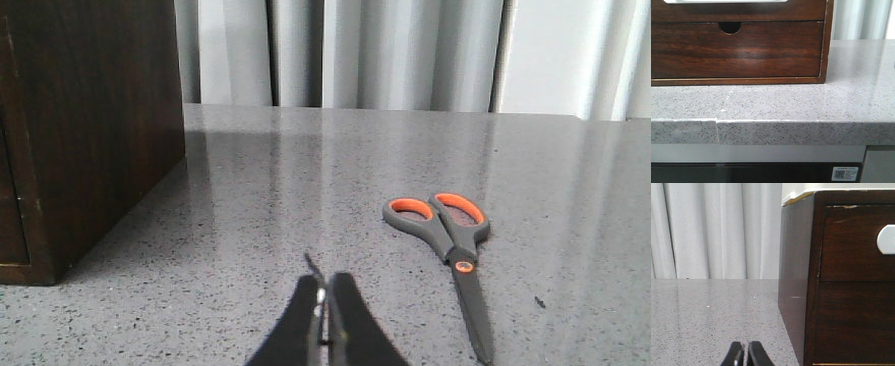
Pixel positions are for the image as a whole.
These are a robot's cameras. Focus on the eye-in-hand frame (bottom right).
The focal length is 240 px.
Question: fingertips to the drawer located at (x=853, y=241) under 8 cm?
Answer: no

